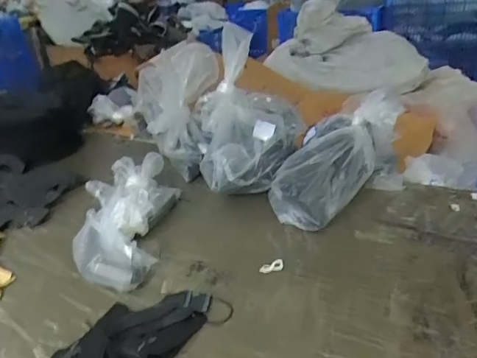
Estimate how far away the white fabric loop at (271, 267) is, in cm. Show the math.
Endpoints: (259, 270), (283, 263)
Actual size ≈ 3.7 cm
Apparent size = √((283 − 259)² + (270 − 263)²) = 25 px
Focal length ≈ 430 px
Distance from the camera = focal length × actual size ÷ apparent size = 430 × 3.7 ÷ 25 = 63.6 cm
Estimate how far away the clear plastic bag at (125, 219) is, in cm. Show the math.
Endpoints: (153, 151), (105, 286)
Actual size ≈ 24.1 cm
Apparent size = √((153 − 105)² + (286 − 151)²) = 143 px
Distance from the camera = focal length × actual size ÷ apparent size = 430 × 24.1 ÷ 143 = 72.5 cm
